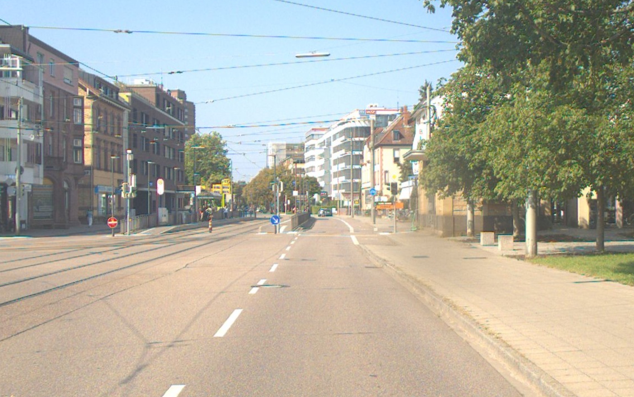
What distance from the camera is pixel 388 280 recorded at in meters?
19.8

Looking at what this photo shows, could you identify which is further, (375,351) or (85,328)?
(85,328)

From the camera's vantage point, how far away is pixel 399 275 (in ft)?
70.6

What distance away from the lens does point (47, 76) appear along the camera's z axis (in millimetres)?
74772

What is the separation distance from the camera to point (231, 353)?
9.56m

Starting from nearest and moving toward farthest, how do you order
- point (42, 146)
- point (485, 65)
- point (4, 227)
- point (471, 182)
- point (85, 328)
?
point (85, 328)
point (485, 65)
point (471, 182)
point (4, 227)
point (42, 146)

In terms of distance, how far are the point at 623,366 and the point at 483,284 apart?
8799mm

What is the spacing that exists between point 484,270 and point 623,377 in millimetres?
12786

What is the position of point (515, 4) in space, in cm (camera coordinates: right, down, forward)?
(323, -300, 1463)

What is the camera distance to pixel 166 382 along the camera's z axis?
26.0 feet

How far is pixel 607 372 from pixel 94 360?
5.04 meters

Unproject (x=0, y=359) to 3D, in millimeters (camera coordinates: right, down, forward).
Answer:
(-3372, 1641, 9662)

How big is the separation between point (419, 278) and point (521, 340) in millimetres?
9065

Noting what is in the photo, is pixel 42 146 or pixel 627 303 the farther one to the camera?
pixel 42 146

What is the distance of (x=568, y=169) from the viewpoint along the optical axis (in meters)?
25.0

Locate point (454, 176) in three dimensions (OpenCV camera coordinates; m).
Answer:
(5.93, -0.91, 38.81)

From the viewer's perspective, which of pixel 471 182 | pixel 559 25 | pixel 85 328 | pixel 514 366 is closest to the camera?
pixel 514 366

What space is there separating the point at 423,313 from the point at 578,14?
6.42m

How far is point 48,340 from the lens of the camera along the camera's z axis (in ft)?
36.0

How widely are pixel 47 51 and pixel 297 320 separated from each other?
221ft

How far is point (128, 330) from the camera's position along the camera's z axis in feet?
38.1

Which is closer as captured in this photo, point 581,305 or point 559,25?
point 581,305

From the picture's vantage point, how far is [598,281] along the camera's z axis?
1605cm
